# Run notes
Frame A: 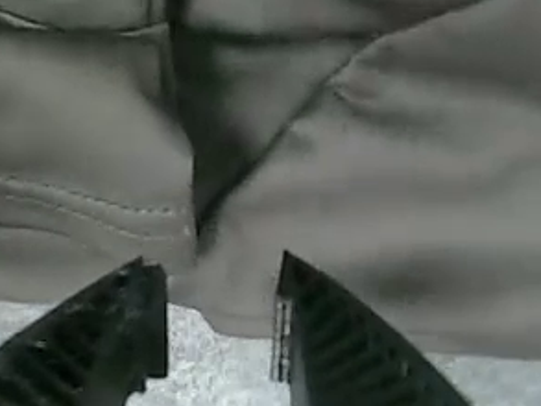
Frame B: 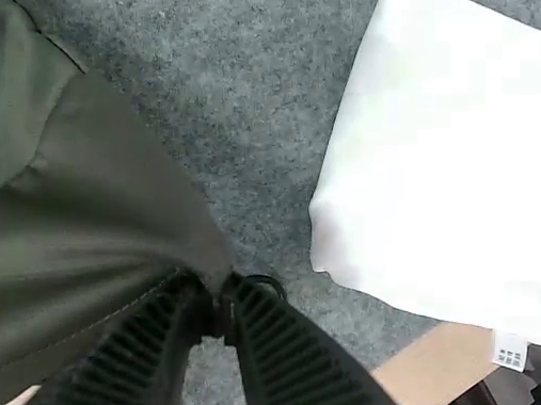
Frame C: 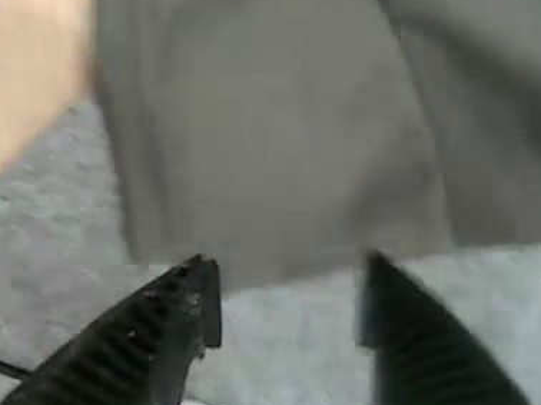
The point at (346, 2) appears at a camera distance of 179 mm.
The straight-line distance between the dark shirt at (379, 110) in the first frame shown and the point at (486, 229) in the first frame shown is 33 mm.
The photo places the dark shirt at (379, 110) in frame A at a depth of 166 mm.
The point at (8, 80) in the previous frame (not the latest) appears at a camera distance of 185 mm.
